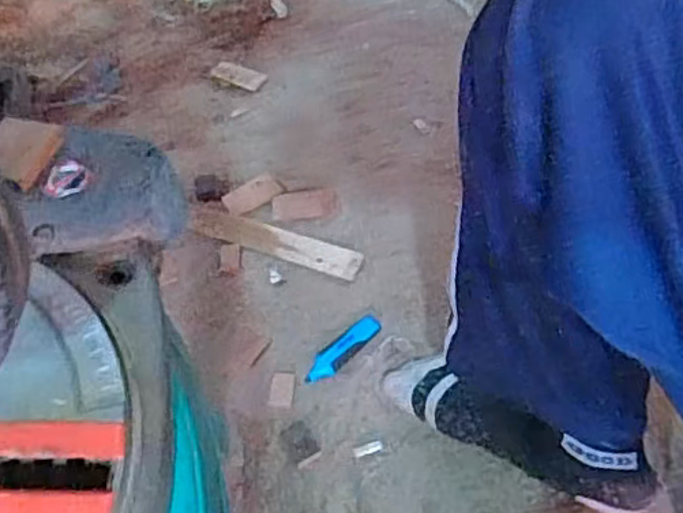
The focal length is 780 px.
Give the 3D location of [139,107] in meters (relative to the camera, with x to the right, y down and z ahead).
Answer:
(-0.286, -0.211, 1.074)

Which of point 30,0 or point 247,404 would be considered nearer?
point 247,404

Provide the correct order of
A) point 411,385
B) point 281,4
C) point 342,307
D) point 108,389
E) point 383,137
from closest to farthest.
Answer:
point 108,389 < point 411,385 < point 342,307 < point 383,137 < point 281,4

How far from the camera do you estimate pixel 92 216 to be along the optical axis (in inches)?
14.89

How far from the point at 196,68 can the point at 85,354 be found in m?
0.867

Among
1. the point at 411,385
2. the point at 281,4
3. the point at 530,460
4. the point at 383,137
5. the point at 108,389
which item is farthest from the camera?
the point at 281,4

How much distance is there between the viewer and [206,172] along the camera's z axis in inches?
38.79

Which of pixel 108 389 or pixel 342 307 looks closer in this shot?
pixel 108 389

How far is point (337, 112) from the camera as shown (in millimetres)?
1075

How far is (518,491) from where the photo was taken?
746mm

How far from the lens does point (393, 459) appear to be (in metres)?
0.771

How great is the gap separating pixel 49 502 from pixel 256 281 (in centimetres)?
60.5

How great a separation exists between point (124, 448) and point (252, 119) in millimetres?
804

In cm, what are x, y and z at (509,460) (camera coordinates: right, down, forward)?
(15.3, 18.7, 74.8)

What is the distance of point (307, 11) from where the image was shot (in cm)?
121.0

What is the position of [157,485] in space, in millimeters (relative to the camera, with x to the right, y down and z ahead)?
(-76, 92, 321)

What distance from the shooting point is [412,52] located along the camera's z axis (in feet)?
3.738

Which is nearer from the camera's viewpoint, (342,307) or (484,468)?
(484,468)

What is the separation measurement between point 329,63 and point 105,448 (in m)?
0.909

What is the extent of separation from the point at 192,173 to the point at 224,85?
18.4cm

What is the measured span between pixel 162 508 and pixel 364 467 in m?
0.465

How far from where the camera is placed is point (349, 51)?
1.150 metres

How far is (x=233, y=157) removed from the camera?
101.1 cm
